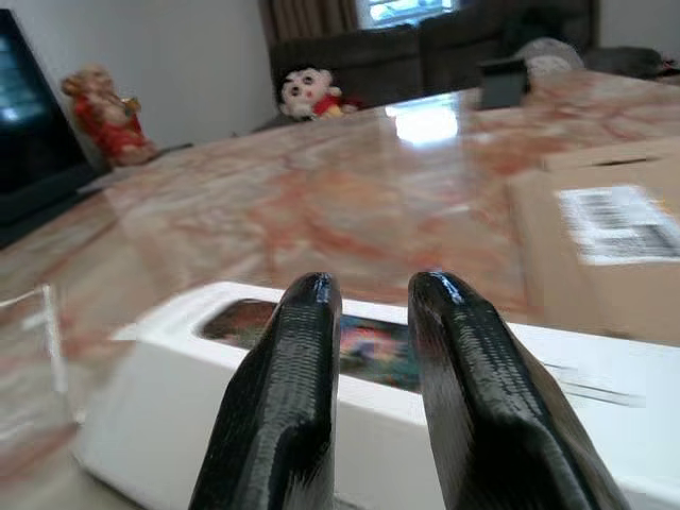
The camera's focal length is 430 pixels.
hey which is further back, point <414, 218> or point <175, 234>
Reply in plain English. point <175, 234>
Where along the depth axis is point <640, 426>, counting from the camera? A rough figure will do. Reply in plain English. I'd say 11 centimetres.
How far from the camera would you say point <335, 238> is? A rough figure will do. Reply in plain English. 37 centimetres.
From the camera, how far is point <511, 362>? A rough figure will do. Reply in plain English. The camera is 6 centimetres from point <511, 362>.
